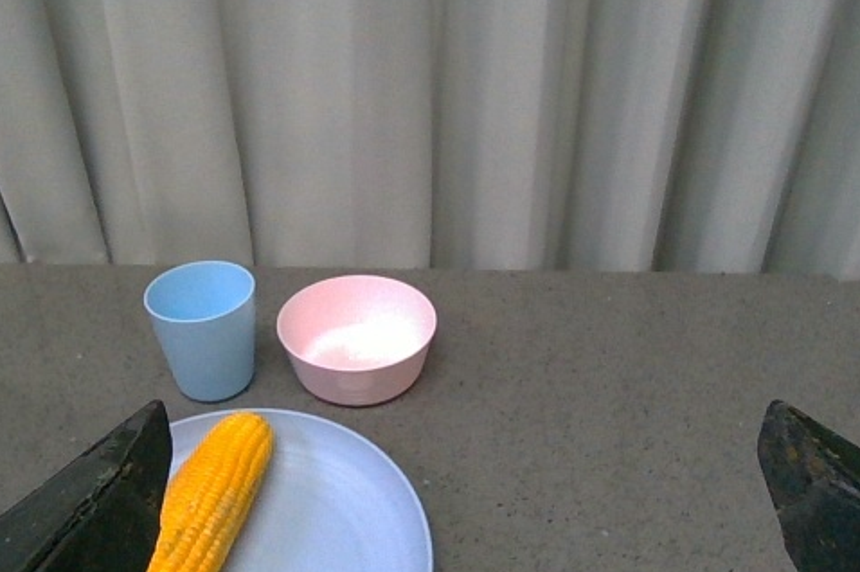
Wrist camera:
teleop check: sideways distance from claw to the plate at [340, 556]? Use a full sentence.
The lateral move that lines the hand up with the plate at [340, 556] is 3.8 centimetres left.

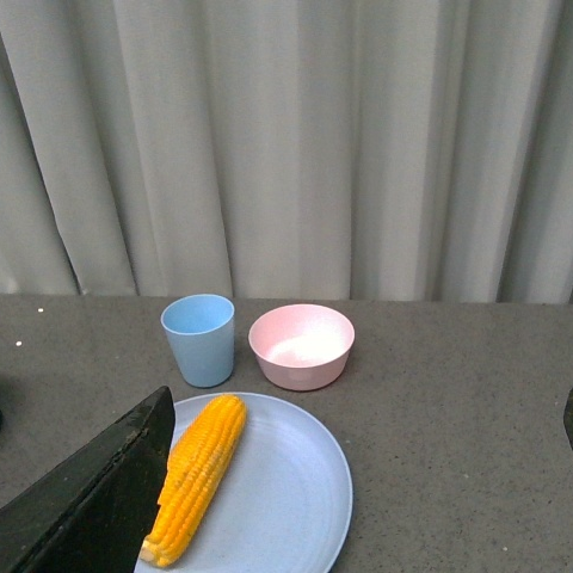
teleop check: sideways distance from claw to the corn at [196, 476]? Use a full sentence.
The lateral move that lines the hand up with the corn at [196, 476] is 10.7 centimetres left.

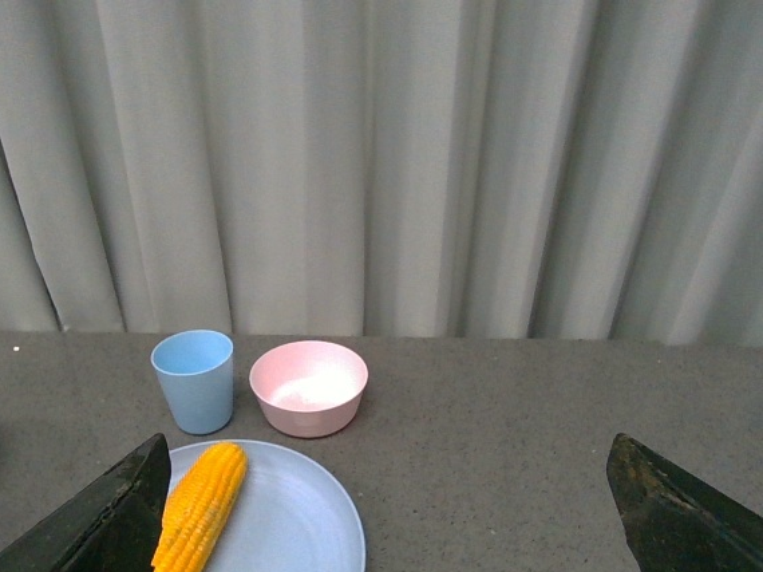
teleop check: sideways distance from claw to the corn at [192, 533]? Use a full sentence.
The lateral move that lines the hand up with the corn at [192, 533] is 11.0 centimetres left.

